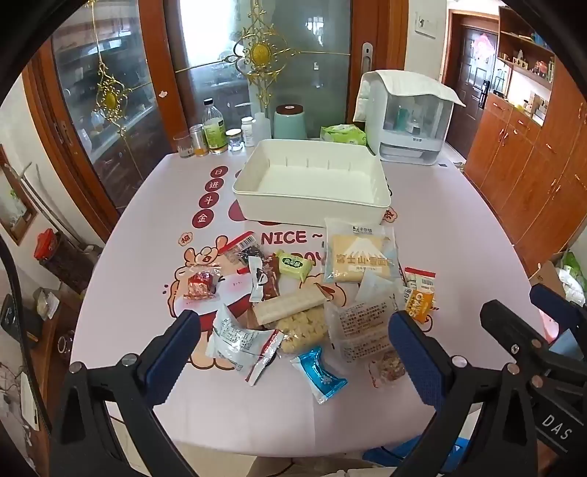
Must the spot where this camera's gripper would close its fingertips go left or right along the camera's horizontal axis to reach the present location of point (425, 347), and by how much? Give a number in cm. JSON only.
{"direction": "right", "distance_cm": 5.5}

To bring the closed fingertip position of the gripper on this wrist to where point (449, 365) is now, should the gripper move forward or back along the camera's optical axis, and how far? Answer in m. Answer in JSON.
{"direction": "back", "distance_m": 0.070}

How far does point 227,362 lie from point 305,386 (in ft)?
0.410

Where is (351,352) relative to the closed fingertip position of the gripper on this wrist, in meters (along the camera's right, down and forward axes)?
(0.082, 0.108, 0.150)

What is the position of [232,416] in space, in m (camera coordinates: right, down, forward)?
(-0.087, 0.247, 0.256)

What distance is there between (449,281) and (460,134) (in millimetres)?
3086

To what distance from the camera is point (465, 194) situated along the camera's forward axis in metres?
0.551

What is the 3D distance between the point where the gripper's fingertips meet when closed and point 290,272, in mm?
262

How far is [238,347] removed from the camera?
0.277 m

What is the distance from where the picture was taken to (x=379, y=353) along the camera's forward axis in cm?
27.7

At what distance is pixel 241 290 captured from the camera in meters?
0.389

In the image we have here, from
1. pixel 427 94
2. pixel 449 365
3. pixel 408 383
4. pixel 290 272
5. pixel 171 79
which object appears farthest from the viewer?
pixel 171 79

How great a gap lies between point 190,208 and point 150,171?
0.584 metres

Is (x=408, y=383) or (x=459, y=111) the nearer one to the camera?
(x=408, y=383)

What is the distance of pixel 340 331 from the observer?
0.292 m

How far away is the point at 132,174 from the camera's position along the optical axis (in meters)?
0.869

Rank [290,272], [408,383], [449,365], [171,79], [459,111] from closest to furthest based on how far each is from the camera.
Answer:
[449,365]
[408,383]
[290,272]
[171,79]
[459,111]

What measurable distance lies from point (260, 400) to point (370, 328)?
0.190 meters

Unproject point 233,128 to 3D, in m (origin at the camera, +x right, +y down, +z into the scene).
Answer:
(-0.212, -0.437, 0.719)

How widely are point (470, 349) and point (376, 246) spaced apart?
0.279 m

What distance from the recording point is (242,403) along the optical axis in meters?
0.270

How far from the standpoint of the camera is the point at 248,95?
0.641 meters

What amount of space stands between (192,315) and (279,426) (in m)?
0.267

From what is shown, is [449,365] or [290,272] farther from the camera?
[290,272]

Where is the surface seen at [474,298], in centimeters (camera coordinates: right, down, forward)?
(37.9, 10.3, 34.5)

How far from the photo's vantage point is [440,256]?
16.34 inches
